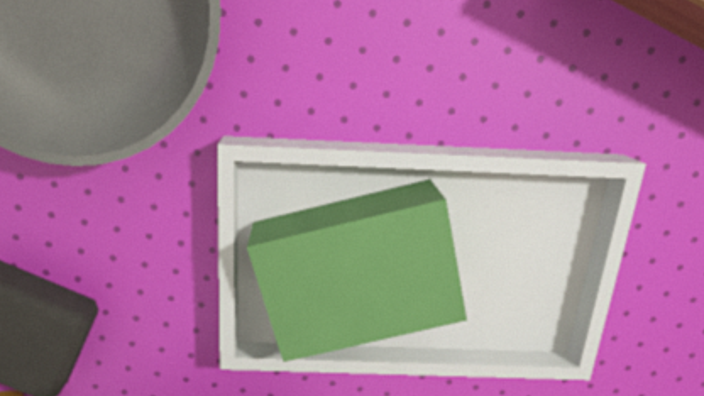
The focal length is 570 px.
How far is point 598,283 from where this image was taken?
8.25 inches

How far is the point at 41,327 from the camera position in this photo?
0.191m

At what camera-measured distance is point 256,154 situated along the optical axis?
18.4cm

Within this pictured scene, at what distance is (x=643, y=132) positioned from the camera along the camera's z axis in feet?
0.680

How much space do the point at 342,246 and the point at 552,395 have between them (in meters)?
0.123

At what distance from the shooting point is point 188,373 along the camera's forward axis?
0.222 m

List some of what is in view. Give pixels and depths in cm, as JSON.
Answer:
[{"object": "charger", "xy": [14, 327], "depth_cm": 19.0}, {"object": "block", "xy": [357, 269], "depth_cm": 18.4}, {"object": "tray", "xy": [503, 241], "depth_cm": 21.2}, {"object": "bowl", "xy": [58, 33], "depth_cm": 17.7}]

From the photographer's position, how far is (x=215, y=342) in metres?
0.219

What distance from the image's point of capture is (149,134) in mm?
172

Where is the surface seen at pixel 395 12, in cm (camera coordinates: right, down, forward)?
(1.4, -5.9, 18.8)

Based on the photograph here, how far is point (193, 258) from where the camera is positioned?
0.208 m

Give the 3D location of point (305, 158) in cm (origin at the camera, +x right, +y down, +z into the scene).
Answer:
(-1.5, -1.3, 18.6)
